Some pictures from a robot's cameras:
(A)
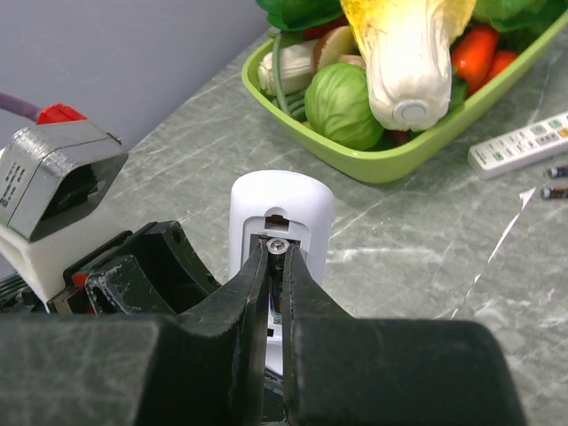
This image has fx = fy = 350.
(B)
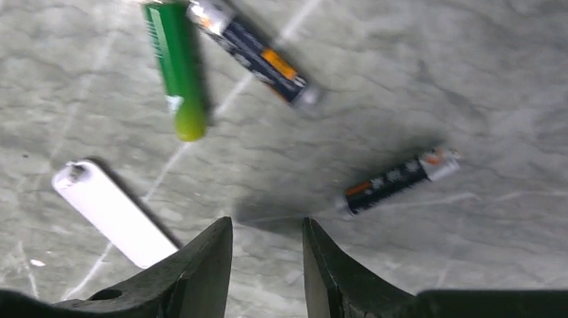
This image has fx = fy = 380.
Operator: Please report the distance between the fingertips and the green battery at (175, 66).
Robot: 7.0 centimeters
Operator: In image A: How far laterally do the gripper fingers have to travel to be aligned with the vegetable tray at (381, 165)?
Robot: Right: 9.2 centimeters
